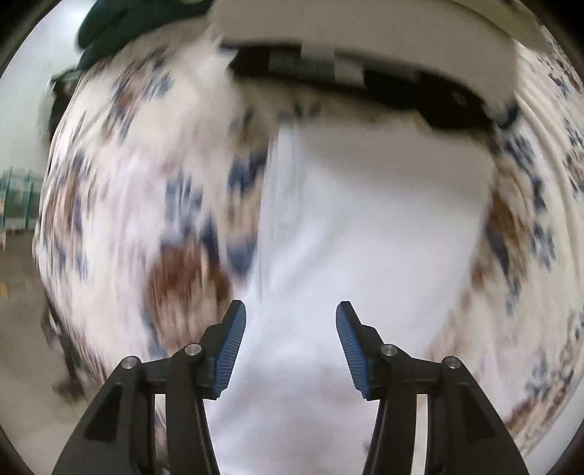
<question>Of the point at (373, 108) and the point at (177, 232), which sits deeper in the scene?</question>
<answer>the point at (177, 232)</answer>
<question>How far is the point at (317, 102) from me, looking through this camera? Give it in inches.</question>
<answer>around 8.7 inches</answer>
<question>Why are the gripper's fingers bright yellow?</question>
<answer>They aren't yellow; they're black.</answer>
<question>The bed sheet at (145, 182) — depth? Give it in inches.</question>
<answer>around 10.6 inches</answer>
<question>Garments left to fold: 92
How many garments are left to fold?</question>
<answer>There are 92 garments left to fold.</answer>
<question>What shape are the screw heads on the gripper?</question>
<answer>The screw heads are round.</answer>
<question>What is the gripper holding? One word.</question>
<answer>Nothing</answer>
